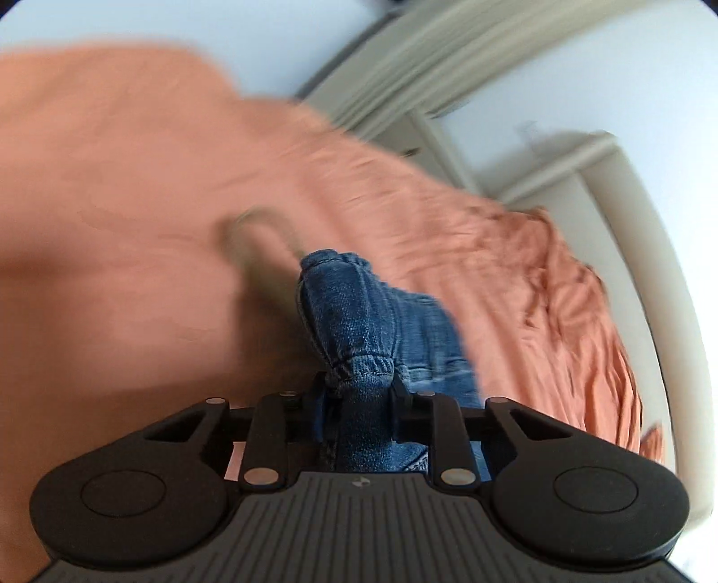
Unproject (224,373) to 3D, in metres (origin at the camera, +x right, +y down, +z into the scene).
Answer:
(-0.059, 0.031, 0.134)

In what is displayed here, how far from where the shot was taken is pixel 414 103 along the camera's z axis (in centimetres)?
106.5

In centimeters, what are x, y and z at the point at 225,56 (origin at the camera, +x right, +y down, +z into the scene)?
(-39.0, -69.9, 70.8)

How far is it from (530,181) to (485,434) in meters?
1.23

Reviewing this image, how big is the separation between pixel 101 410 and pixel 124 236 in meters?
0.07

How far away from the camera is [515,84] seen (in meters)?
1.12

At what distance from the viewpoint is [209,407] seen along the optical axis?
87mm

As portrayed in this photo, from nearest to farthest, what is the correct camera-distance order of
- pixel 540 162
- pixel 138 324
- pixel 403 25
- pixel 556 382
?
1. pixel 138 324
2. pixel 556 382
3. pixel 403 25
4. pixel 540 162

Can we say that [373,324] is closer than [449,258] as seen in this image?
Yes

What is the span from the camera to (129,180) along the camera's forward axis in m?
0.12

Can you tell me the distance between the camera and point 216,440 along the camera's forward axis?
7.6 centimetres

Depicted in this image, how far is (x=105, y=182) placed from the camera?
10.6 cm

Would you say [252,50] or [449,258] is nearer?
[449,258]

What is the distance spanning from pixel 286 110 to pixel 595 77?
1468mm

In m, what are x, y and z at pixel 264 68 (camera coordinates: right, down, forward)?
(-0.303, -0.721, 0.823)

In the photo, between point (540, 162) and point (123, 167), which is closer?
point (123, 167)

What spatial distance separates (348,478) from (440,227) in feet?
1.15

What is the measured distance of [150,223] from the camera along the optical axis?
0.12m

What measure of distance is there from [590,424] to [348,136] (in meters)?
0.90

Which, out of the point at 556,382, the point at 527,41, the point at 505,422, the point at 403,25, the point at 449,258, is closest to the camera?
the point at 505,422

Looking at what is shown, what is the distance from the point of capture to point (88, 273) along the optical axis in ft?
0.32

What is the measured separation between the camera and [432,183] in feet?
1.49

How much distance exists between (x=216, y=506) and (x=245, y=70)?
1.10 metres
